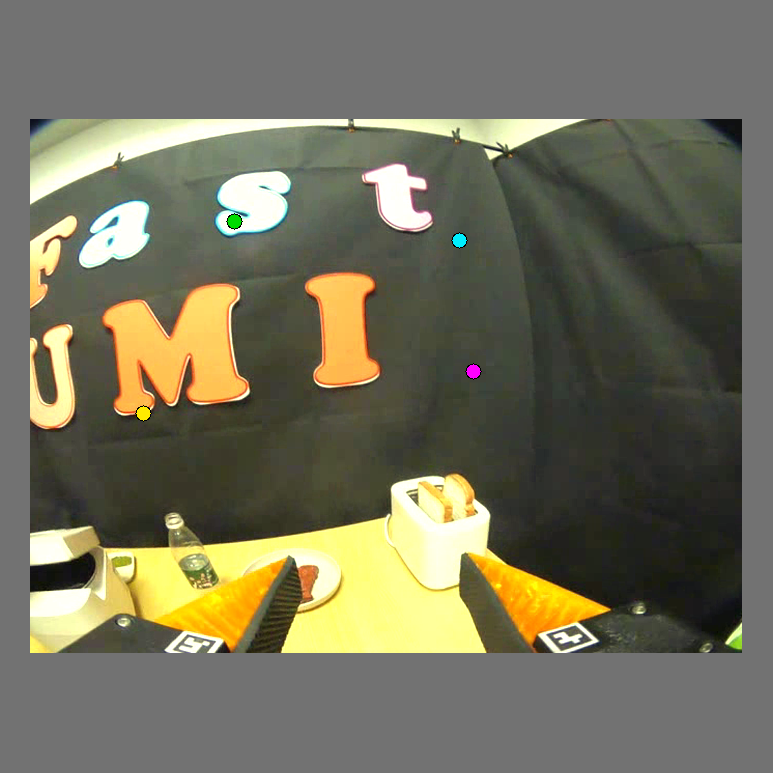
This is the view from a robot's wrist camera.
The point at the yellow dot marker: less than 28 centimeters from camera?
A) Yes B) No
B

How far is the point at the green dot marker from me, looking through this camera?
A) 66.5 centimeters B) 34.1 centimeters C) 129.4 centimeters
A

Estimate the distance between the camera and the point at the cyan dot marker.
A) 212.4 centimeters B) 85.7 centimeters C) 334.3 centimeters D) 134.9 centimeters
B

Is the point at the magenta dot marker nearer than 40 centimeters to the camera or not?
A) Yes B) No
B

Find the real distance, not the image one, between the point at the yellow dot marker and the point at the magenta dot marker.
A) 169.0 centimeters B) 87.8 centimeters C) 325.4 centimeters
B

